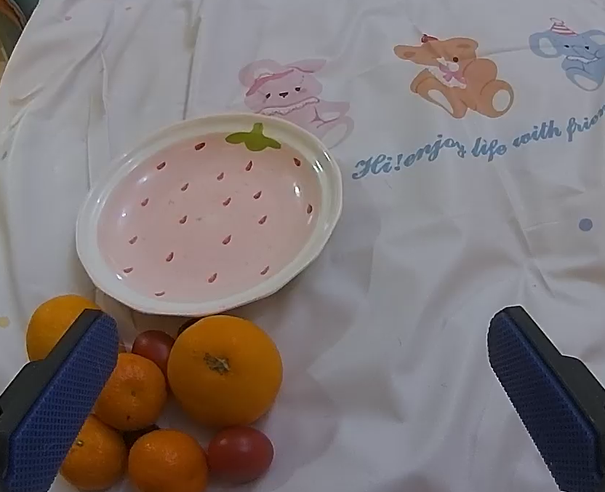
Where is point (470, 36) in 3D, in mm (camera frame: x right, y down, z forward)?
(182, -220, 420)

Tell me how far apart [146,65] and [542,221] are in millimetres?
435

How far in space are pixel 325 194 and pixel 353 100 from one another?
12.2 cm

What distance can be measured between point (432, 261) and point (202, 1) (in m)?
0.432

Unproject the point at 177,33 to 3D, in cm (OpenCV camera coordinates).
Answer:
(-15.8, -26.2, 50.0)

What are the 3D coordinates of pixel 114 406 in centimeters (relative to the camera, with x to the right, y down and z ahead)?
(-9.6, 8.5, 20.8)

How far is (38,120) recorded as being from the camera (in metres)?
0.393

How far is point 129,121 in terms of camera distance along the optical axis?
404 millimetres

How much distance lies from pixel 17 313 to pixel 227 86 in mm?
297

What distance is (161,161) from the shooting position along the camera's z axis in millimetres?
366

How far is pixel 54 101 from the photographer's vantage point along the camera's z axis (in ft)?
1.369

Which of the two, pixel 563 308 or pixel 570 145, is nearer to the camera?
pixel 563 308

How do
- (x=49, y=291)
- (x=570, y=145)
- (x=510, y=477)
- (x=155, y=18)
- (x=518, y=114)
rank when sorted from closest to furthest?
(x=510, y=477) → (x=49, y=291) → (x=570, y=145) → (x=518, y=114) → (x=155, y=18)

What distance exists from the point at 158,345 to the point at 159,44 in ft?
1.293

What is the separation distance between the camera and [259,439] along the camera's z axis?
8.34 inches

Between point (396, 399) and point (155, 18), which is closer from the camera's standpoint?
point (396, 399)

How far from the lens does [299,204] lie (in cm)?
32.9

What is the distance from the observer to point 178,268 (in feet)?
1.009

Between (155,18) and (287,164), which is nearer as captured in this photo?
(287,164)

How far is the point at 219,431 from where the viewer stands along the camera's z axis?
21.9 cm

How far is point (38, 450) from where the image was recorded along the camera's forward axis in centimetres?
7.0

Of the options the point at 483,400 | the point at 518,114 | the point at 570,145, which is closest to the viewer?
the point at 483,400

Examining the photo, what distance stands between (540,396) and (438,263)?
0.190 metres
